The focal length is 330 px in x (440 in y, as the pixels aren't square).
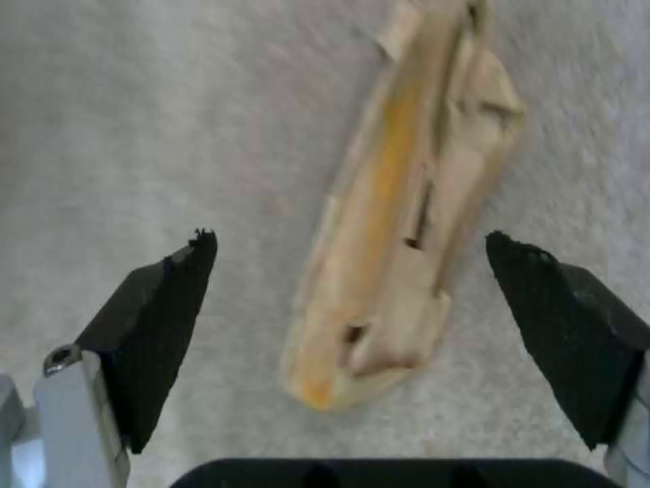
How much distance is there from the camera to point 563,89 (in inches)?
6.84

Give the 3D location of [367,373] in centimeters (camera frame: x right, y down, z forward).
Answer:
(2.4, 5.5, 18.8)

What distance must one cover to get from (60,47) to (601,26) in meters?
0.338

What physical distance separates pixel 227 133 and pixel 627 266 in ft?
0.770

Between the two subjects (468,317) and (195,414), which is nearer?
(468,317)

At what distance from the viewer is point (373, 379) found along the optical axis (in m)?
0.192

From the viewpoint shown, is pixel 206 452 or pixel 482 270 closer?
pixel 482 270

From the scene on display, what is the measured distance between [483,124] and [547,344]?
0.104 m

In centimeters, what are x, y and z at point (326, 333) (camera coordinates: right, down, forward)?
(0.0, 3.7, 18.1)

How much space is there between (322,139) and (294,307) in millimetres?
82

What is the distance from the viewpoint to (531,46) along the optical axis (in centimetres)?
17.5

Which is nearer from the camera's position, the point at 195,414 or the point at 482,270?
the point at 482,270

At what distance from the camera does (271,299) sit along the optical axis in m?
0.216

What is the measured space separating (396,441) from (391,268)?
0.295 feet

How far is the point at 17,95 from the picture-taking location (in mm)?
245

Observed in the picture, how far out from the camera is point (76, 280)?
247mm

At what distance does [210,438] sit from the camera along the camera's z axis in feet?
0.771

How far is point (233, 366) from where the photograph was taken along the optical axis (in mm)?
226

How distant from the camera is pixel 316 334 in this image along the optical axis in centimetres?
18.1

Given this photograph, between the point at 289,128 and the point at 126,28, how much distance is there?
0.127 metres

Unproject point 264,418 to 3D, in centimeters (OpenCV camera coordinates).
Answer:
(-4.2, 8.9, 22.4)
